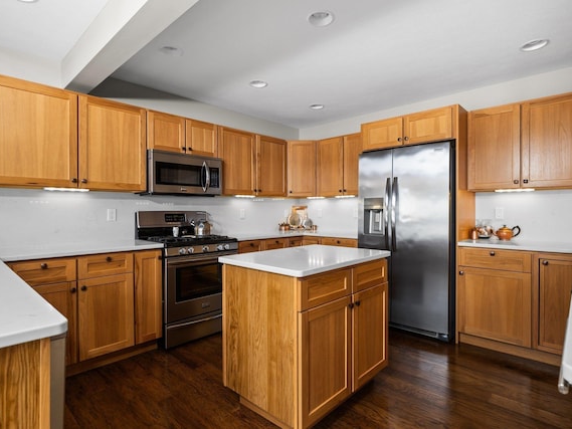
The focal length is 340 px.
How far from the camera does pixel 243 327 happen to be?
2044 millimetres

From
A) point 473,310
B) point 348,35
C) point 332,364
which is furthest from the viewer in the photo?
point 473,310

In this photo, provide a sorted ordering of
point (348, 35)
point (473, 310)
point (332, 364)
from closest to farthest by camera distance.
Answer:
1. point (332, 364)
2. point (348, 35)
3. point (473, 310)

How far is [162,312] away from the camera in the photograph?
3084 millimetres

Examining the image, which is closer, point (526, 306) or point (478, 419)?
point (478, 419)

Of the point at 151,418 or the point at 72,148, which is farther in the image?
the point at 72,148

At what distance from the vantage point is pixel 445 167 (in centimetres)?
313

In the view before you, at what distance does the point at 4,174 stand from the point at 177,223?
1547 millimetres

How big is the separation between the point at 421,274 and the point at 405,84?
1.93m

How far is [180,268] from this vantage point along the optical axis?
10.3ft

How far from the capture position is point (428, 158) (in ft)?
10.6

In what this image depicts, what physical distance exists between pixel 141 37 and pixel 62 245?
6.21 feet

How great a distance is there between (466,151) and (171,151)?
2.96 meters

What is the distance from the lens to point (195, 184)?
3611 millimetres

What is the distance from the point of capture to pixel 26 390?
88 centimetres

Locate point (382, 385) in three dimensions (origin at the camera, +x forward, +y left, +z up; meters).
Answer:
(2.34, -0.68, -1.20)

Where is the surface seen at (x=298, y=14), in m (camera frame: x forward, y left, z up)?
(2.20, -0.08, 1.31)

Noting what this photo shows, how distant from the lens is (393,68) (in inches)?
119

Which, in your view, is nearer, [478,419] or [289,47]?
[478,419]

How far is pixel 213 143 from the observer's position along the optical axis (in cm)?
382

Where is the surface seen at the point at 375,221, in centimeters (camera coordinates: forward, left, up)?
(369, -99, -8)

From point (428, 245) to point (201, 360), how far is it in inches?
91.7

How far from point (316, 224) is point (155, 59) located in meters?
3.11
